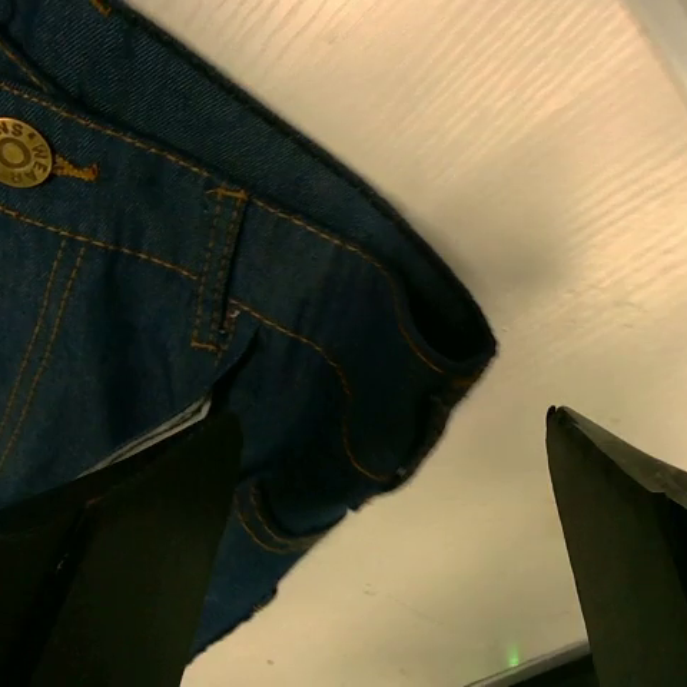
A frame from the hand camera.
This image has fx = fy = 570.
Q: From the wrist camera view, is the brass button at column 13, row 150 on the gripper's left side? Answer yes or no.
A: Yes.
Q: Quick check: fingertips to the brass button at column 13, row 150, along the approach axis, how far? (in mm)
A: 74
